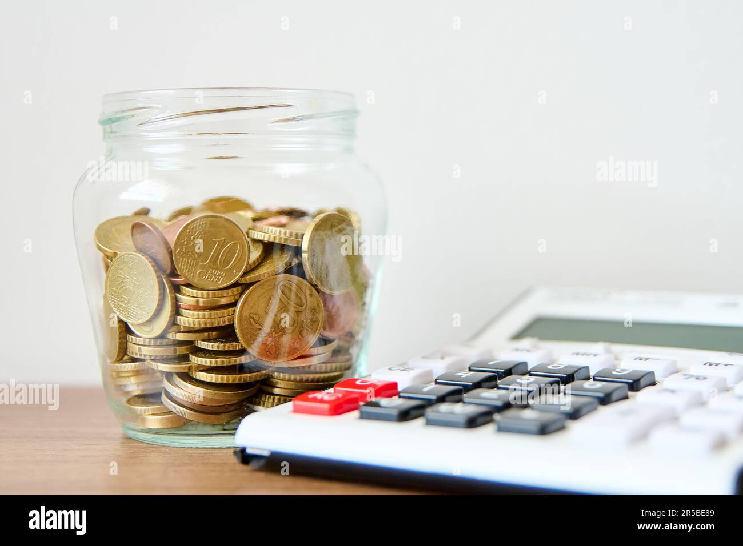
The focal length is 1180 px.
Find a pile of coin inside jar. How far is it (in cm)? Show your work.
Location: (228, 308)
Opposite edges: (106, 337), (366, 274)
Apparent size = sqrt((366 - 106)**2 + (337 - 274)**2) = 268 px
True size ~ 6.8 cm
Depth = focal length * true size / apparent size = 1180 * 6.8 / 268 = 29.9 cm
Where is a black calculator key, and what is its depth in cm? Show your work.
Location: (458, 415)
Opposite edges: (426, 414), (492, 416)
Apparent size = sqrt((492 - 426)**2 + (416 - 414)**2) = 66 px
True size ~ 1.5 cm
Depth = focal length * true size / apparent size = 1180 * 1.5 / 66 = 26.8 cm
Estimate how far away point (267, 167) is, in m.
0.314
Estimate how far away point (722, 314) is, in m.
0.361
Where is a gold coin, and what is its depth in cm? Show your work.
Location: (203, 397)
Opposite edges: (163, 385), (254, 393)
Apparent size = sqrt((254 - 163)**2 + (393 - 385)**2) = 91 px
True size ~ 2.3 cm
Depth = focal length * true size / apparent size = 1180 * 2.3 / 91 = 29.8 cm
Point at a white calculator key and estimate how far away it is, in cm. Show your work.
Location: (619, 424)
Opposite edges: (571, 435), (675, 412)
Apparent size = sqrt((675 - 571)**2 + (435 - 412)**2) = 107 px
True size ~ 2.2 cm
Depth = focal length * true size / apparent size = 1180 * 2.2 / 107 = 24.3 cm
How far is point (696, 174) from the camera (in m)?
0.407
